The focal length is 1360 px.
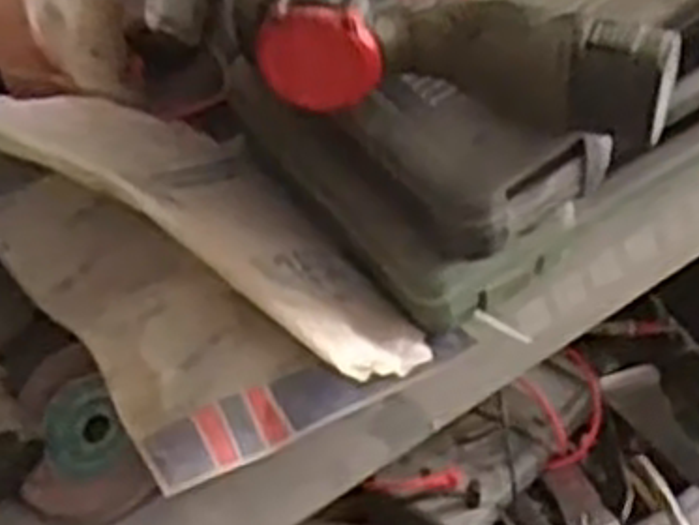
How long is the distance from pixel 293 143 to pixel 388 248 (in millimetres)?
91

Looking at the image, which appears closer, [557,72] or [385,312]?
[557,72]

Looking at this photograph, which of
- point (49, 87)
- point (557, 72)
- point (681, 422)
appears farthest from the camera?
point (681, 422)

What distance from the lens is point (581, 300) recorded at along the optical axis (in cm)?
76.5

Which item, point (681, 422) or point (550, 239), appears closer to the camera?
point (550, 239)

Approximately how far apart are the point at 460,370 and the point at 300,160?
0.478 feet

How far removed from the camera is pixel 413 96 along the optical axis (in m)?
0.680

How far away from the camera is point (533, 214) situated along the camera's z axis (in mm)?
672

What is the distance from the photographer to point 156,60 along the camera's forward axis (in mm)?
843

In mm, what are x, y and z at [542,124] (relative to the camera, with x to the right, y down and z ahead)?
(90, -64, 634)

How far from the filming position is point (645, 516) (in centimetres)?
100.7

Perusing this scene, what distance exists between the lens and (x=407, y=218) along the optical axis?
2.233 ft

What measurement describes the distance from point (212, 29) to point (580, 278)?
0.269 m

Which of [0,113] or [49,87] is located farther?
[49,87]

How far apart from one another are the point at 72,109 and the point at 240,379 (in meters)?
0.186

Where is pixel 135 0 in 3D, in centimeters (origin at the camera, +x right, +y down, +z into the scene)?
(-12.7, -15.8, 85.3)

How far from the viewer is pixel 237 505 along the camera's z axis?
705mm

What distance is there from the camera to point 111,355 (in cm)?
67.2

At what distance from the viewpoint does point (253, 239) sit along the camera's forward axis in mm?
708

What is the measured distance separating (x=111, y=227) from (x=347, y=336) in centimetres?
16.3

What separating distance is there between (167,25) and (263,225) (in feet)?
0.542

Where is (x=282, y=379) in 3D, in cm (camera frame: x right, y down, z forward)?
(-3.3, 5.9, 68.9)

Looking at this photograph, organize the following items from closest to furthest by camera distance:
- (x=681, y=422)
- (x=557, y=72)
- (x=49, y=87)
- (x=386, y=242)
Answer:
(x=557, y=72) → (x=386, y=242) → (x=49, y=87) → (x=681, y=422)
